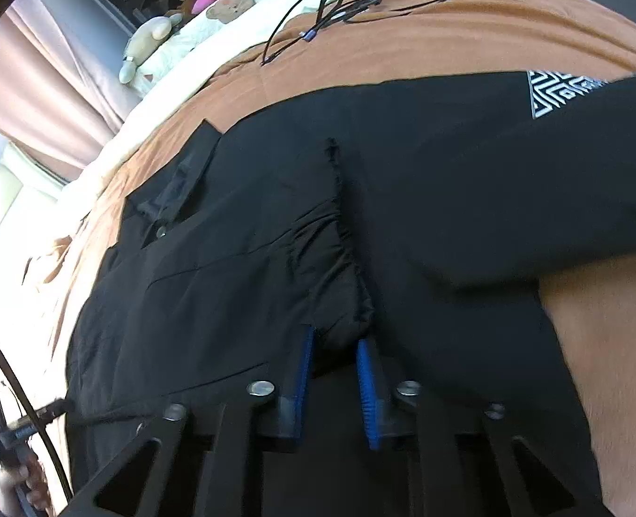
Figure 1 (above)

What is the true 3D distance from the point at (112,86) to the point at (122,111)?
14.2 centimetres

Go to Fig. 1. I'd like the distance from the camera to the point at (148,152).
52.0 centimetres

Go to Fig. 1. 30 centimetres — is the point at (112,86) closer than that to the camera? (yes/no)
no

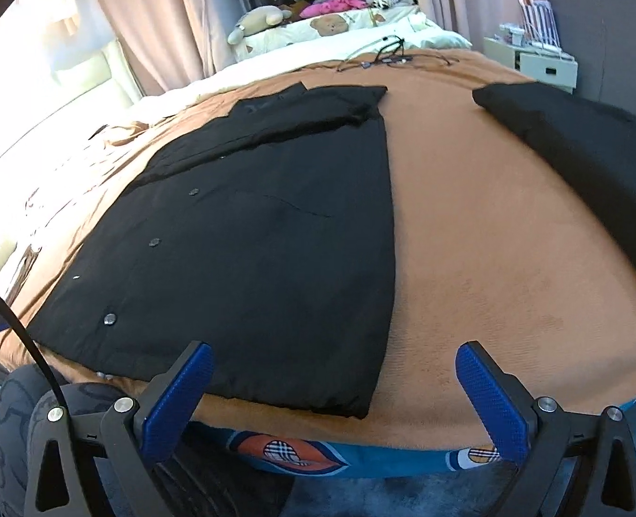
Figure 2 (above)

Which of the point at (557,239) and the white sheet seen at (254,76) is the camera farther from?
the white sheet seen at (254,76)

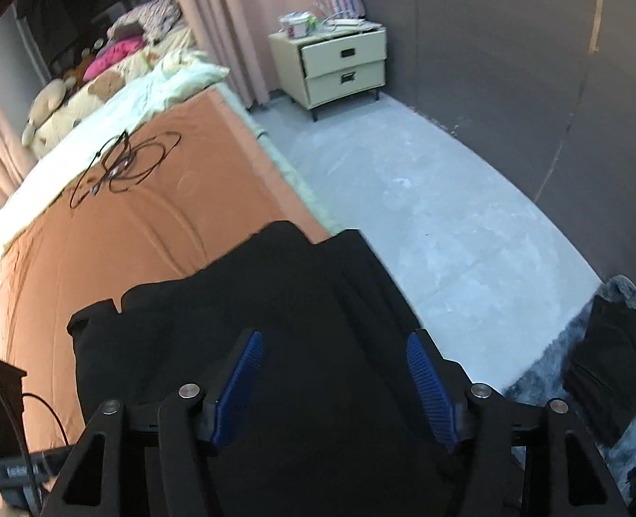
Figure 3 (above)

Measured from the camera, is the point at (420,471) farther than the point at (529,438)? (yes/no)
yes

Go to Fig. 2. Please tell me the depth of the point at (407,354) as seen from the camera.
18.5 centimetres

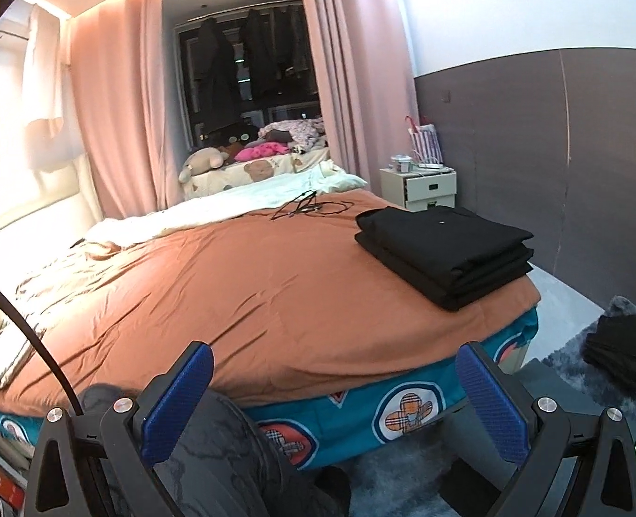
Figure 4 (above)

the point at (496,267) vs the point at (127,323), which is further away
the point at (127,323)

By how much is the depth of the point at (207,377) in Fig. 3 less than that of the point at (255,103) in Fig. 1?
24.1 centimetres

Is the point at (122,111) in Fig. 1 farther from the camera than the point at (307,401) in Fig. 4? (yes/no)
yes

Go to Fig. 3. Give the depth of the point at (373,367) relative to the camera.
24.6 centimetres

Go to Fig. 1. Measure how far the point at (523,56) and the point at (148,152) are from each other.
64.9 centimetres

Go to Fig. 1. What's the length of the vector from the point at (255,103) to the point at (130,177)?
37.5 centimetres

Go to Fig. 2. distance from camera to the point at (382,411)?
16.8 centimetres

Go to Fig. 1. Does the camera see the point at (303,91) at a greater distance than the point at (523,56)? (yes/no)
yes

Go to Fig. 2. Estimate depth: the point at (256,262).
26.3 centimetres

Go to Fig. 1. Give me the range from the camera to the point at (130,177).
51.9 centimetres

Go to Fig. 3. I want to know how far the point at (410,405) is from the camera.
22.2 centimetres

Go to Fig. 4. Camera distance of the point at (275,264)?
73.7 centimetres

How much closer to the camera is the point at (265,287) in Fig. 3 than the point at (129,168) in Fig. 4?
111.7 centimetres

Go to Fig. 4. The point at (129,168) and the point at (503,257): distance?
183.8 centimetres

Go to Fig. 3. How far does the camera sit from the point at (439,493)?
16.6 centimetres

